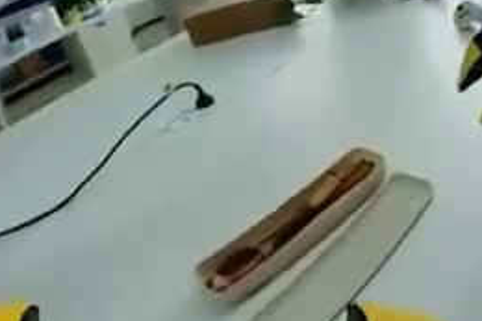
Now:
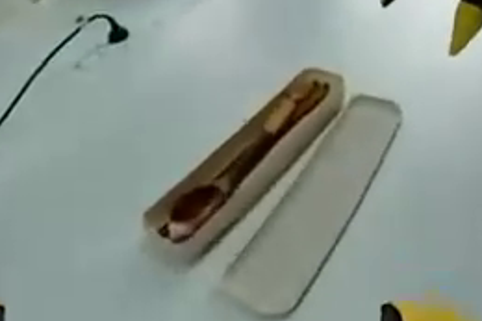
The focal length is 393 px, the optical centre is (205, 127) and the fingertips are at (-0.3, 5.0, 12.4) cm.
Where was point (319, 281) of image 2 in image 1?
out of view
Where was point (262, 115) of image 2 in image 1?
[308, 190]
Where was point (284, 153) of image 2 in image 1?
[324, 223]
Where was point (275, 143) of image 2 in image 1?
[316, 215]
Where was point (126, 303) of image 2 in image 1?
out of view
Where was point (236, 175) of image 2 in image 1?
[277, 240]
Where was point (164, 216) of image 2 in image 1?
[211, 270]
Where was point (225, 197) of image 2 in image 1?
[264, 258]
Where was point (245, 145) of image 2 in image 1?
[290, 216]
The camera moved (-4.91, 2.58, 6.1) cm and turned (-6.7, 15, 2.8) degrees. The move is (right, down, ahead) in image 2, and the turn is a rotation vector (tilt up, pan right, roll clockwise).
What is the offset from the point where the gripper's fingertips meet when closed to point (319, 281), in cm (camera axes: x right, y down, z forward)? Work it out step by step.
Match in image 1: out of view, so can't triangulate
Depth by eye ~ 24.3 cm
Right of the camera ~ 7.7 cm
Down from the camera ~ 10.4 cm
Offset = (right, down, depth) - fingertips = (7.7, 10.4, 24.3) - (-0.3, 5.0, 12.4) = (8.0, 5.4, 11.9) cm
Would the fingertips close on that exact spot? no
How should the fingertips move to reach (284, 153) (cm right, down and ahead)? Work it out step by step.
Match in image 1: (324, 223)
Lens distortion: too large to triangulate
Depth by eye ~ 33.3 cm
Right of the camera = (x - centre x) * depth / focal length = (284 - 205) * 33.3 / 393 = 6.7 cm
Down from the camera = (y - centre y) * depth / focal length = (153 - 127) * 33.3 / 393 = 2.2 cm
Offset = (right, down, depth) - fingertips = (6.7, 2.2, 33.3) - (-0.3, 5.0, 12.4) = (7.0, -2.8, 20.9) cm
Would the fingertips close on that exact spot? no
